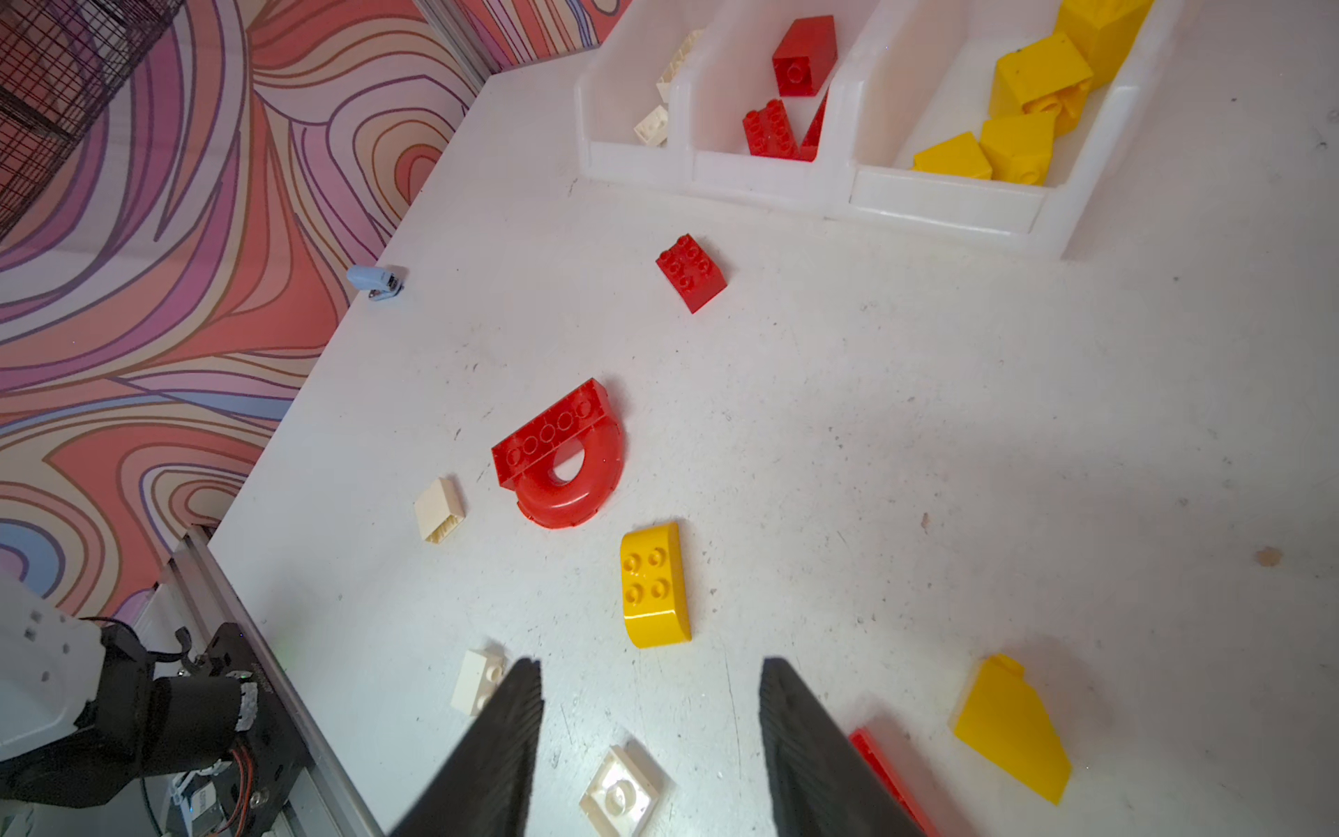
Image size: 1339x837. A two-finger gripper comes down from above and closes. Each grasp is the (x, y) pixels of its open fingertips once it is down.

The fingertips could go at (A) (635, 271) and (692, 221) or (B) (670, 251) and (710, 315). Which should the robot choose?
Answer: B

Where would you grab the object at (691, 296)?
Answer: [[665, 301], [722, 254]]

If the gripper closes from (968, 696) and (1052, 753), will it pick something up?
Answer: No

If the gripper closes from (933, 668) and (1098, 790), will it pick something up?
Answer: Yes

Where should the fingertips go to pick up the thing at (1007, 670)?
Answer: [[994, 804], [1023, 636]]

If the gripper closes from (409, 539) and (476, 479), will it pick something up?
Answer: Yes

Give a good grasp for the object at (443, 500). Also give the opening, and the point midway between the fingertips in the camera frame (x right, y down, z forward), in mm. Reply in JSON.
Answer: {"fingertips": [[424, 485], [465, 540]], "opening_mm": 80, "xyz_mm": [-168, 72, 389]}

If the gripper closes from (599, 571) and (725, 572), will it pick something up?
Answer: Yes

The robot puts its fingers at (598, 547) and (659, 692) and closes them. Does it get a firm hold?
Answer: No

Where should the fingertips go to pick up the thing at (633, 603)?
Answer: [[619, 594], [701, 577]]

